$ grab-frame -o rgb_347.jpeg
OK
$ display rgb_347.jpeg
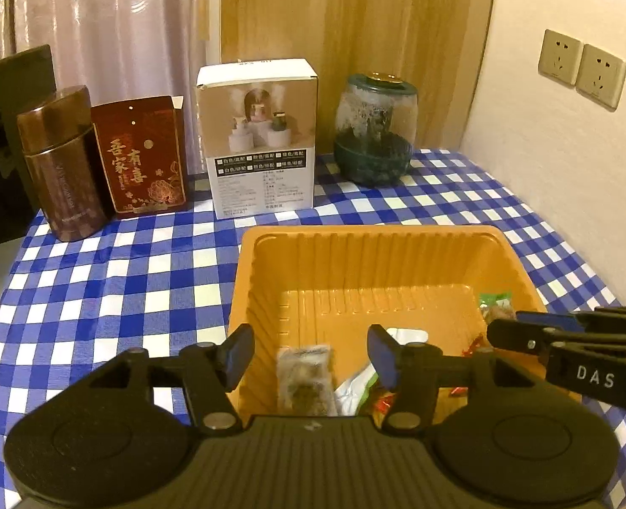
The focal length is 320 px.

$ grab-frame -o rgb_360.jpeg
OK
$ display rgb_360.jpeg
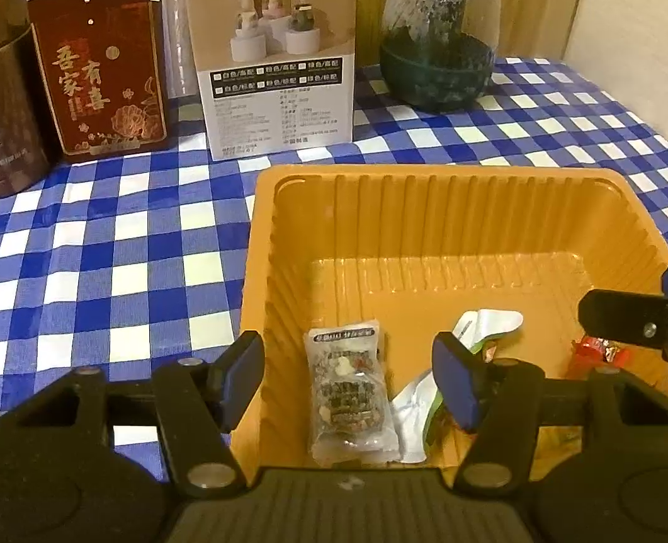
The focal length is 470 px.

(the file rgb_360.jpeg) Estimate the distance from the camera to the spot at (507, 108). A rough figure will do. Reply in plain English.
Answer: The spot at (507, 108) appears at a camera distance of 499 millimetres.
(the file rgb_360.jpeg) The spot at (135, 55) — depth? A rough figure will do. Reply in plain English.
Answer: The distance between the lens and the spot at (135, 55) is 343 millimetres.
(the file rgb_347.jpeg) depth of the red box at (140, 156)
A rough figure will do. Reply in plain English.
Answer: The depth of the red box at (140, 156) is 341 millimetres.
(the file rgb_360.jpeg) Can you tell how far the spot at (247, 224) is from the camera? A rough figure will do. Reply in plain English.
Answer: From where the picture was taken, the spot at (247, 224) is about 363 millimetres away.
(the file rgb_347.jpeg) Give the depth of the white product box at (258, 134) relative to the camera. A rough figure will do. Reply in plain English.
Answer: Looking through the camera, the white product box at (258, 134) is about 342 millimetres away.
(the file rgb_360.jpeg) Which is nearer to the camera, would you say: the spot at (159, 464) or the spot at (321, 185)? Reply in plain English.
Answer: Between the spot at (159, 464) and the spot at (321, 185), the one more in the foreground is the spot at (159, 464).
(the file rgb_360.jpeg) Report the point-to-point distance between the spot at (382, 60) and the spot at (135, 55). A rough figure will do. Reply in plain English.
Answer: The distance separating the spot at (382, 60) and the spot at (135, 55) is roughly 262 millimetres.
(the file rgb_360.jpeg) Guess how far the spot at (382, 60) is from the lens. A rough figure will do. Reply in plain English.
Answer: The camera is separated from the spot at (382, 60) by 471 millimetres.
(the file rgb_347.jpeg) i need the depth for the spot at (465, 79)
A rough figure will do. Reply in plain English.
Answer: The spot at (465, 79) sits 523 millimetres from the camera.
